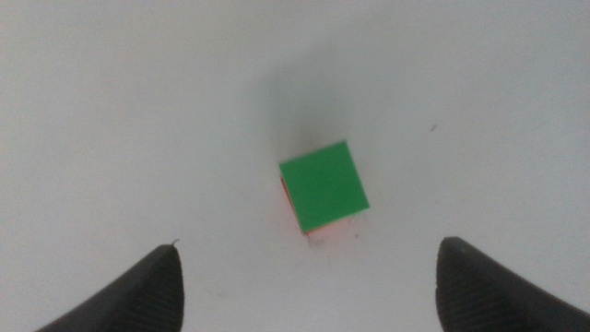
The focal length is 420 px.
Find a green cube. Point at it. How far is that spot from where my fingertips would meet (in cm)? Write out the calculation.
Where the fingertips would meet: at (312, 268), depth: about 11.9 cm
Green cube: at (320, 176), depth: about 28.0 cm
Ahead = object depth - fingertip depth = 28.0 - 11.9 = 16.1 cm
Right of the fingertips: about 1.0 cm
Down from the fingertips: about -2.3 cm
Distance = sqrt(ahead^2 + right^2 + down^2) = sqrt(16.1^2 + 1.0^2 + (-2.3)^2) = 16.3 cm
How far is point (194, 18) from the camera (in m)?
0.41
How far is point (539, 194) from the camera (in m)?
0.38
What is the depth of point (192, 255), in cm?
37.7
